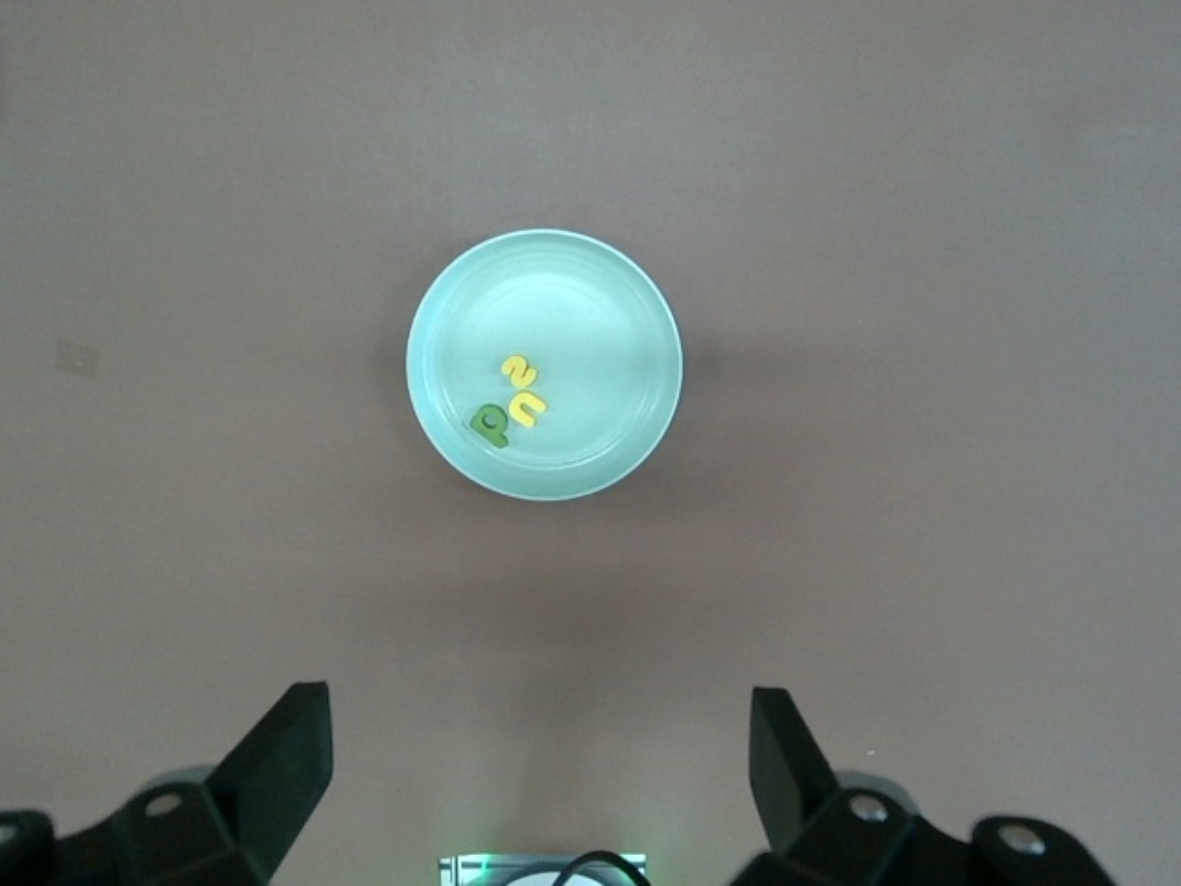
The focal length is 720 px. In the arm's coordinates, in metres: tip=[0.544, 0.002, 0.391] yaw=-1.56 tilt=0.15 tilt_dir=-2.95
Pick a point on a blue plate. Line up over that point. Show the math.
Blue plate: at (543, 351)
Spot straight below the gripper: (561, 391)
Gap right in the picture: about -0.013 m
Gap up in the picture: about 0.030 m
Picture right, in the arm's axes = (cos(yaw), sin(yaw)) = (cos(-1.56), sin(-1.56)) = (0.011, -1.000)
Picture up, in the arm's axes = (-sin(yaw), cos(yaw)) = (1.000, 0.011)
Move = gap right * picture right + gap up * picture up = -0.013 * (0.011, -1.000) + 0.030 * (1.000, 0.011) = (0.030, 0.013) m
New position = tip + move = (0.544, 0.002) + (0.030, 0.013) = (0.574, 0.015) m
Distance to move = sqrt(0.030^2 + 0.013^2) = 0.033 m
Lined up to begin with (within 0.02 m)? 0.033 >= 0.02, so no
